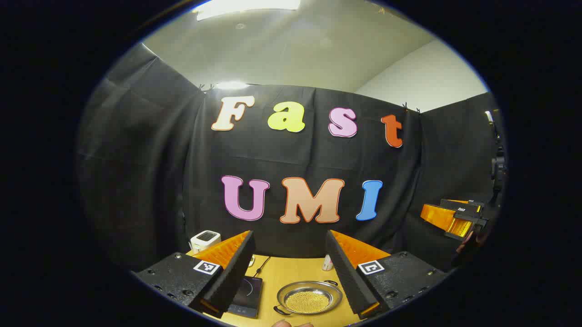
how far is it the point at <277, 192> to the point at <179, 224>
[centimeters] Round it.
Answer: 77 centimeters
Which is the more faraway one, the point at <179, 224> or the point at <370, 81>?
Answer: The point at <370, 81>
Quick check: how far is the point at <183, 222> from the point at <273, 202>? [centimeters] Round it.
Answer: 71 centimeters
